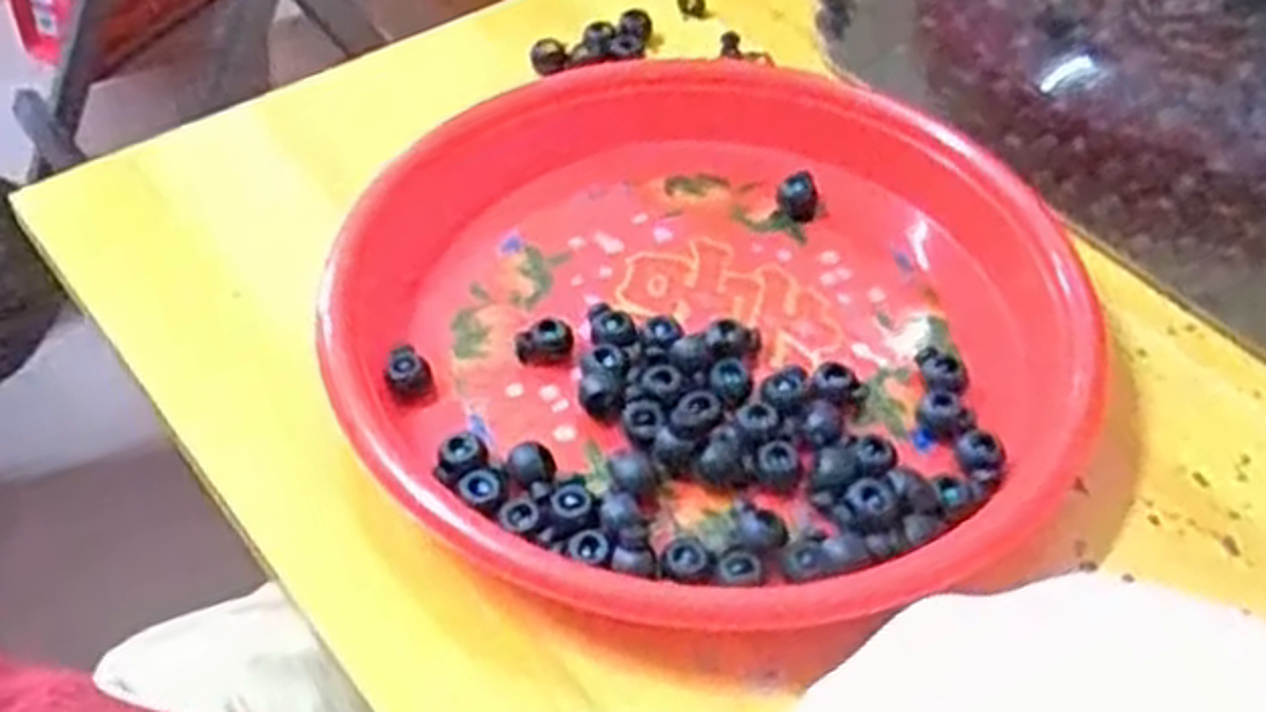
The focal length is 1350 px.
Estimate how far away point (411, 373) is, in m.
0.447
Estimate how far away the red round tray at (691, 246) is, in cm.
46.6
